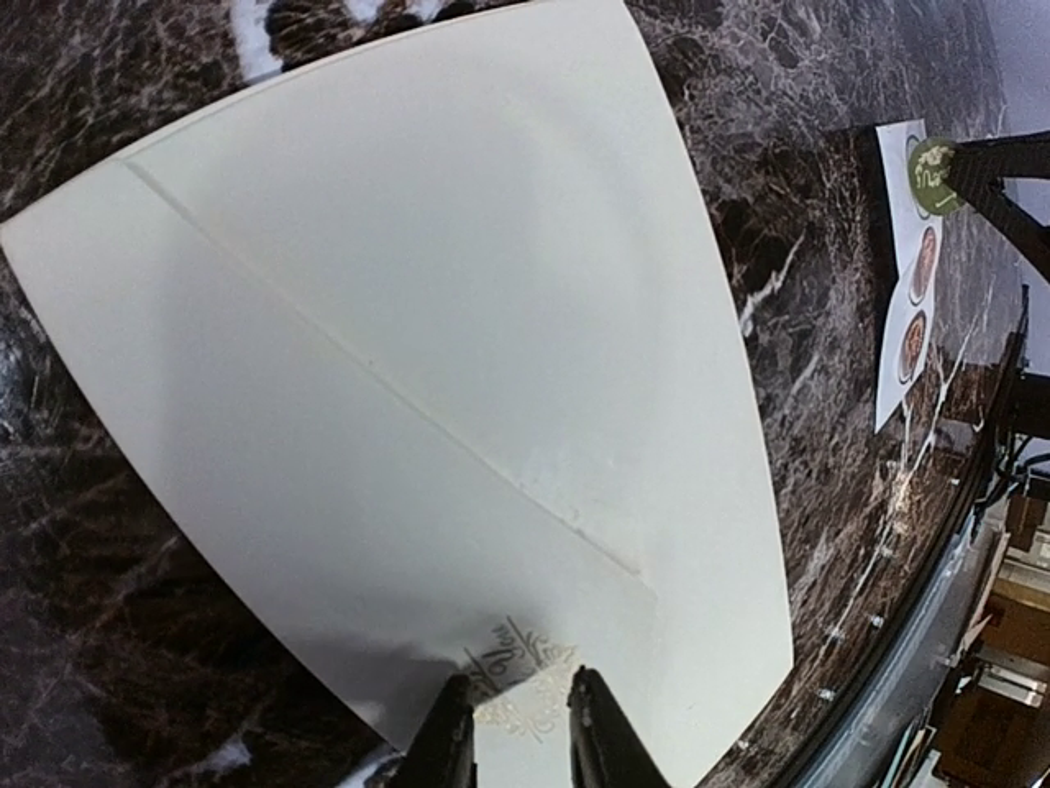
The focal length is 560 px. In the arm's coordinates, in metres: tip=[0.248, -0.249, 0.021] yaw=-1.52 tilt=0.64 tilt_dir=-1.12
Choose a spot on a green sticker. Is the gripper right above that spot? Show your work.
Green sticker: at (931, 156)
Going straight down, the gripper lands at: (502, 674)
Gap right in the image ≈ 0.168 m
Gap up in the image ≈ 0.123 m
Image right, in the arm's axes = (cos(yaw), sin(yaw)) = (cos(-1.52), sin(-1.52)) = (0.051, -0.999)
Image up, in the arm's axes = (-sin(yaw), cos(yaw)) = (0.999, 0.051)
Move = gap right × image right + gap up × image up = 0.168 × (0.051, -0.999) + 0.123 × (0.999, 0.051) = (0.131, -0.162) m
Goal = tip + move = (0.248, -0.249) + (0.131, -0.162) = (0.379, -0.411) m
Distance to move = √(0.131² + (-0.162)²) = 0.208 m
Lined up (within 0.02 m)? 0.208 ≥ 0.02, so no
